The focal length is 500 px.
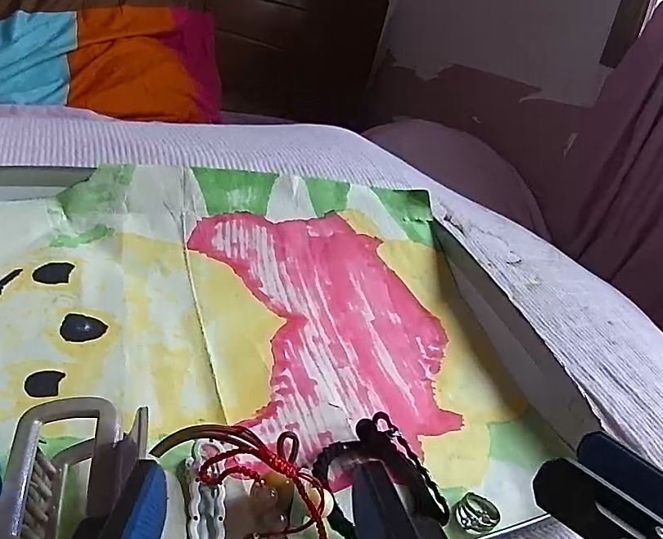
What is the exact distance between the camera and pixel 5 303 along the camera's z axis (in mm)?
208

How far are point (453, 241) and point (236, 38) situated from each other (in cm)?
130.3

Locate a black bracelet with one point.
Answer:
(383,456)

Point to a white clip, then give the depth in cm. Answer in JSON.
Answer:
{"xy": [207, 534], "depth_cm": 14.0}

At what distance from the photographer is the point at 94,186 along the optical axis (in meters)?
0.28

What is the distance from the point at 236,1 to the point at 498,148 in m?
0.86

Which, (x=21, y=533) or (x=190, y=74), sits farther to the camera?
(x=190, y=74)

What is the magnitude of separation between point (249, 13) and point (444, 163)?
30.94 inches

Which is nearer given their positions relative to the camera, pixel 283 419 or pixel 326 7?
pixel 283 419

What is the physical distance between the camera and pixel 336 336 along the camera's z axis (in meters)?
0.27

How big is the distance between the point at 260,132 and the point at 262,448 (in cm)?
35.0

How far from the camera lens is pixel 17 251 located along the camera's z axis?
24.1 cm

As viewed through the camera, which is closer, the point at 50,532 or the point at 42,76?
the point at 50,532

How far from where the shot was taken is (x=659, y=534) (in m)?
0.11

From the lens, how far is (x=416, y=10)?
1548 mm

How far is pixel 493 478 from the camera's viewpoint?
0.22 metres

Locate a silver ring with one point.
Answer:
[477,514]

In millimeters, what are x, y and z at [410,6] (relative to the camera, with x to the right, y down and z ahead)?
(296, -914, 1569)

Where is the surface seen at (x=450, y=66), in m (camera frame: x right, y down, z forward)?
(0.374, -0.624, 1.427)

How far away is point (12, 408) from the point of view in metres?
0.16
